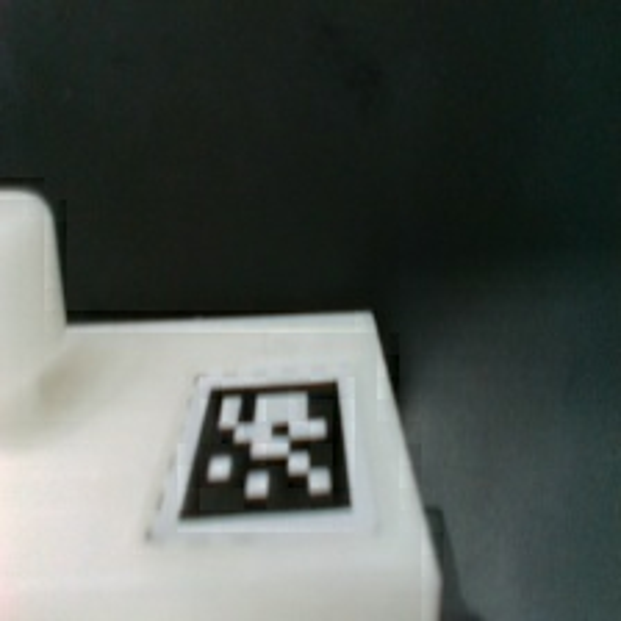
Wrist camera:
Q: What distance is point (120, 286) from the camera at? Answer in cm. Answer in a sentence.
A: Point (120, 286) has a depth from the camera of 8.5 centimeters.
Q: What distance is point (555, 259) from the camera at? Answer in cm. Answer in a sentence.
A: Point (555, 259) has a depth from the camera of 8.7 centimeters.
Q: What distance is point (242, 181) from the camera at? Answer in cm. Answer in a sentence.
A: Point (242, 181) has a depth from the camera of 8.2 centimeters.
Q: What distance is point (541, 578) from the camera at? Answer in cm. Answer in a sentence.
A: Point (541, 578) has a depth from the camera of 10.0 centimeters.
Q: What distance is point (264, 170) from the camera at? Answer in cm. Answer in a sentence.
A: Point (264, 170) has a depth from the camera of 8.2 centimeters.
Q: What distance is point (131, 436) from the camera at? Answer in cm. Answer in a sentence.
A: Point (131, 436) has a depth from the camera of 6.1 centimeters.
